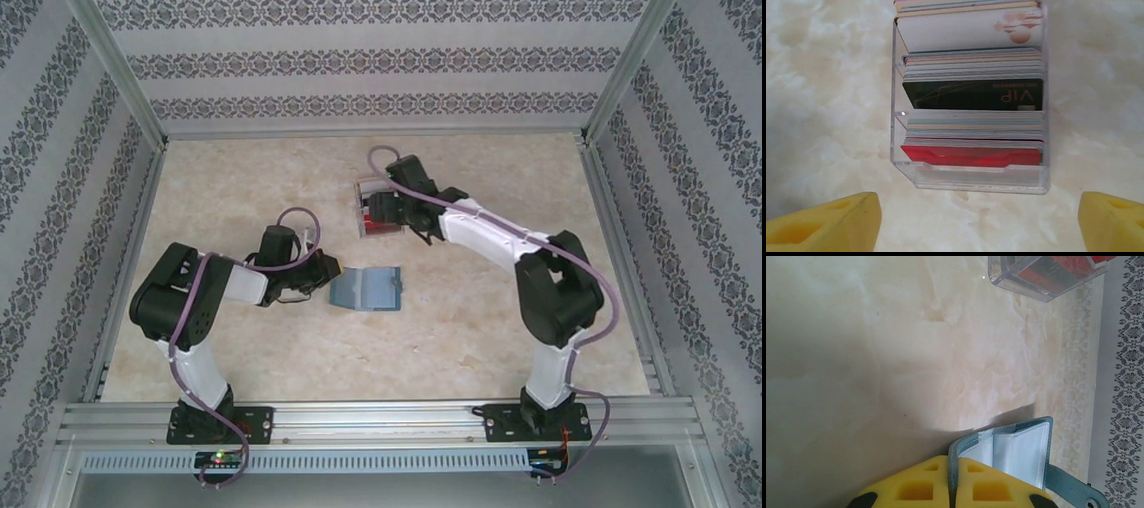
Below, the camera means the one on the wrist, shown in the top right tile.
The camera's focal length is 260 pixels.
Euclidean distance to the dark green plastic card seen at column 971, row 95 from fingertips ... 79 mm
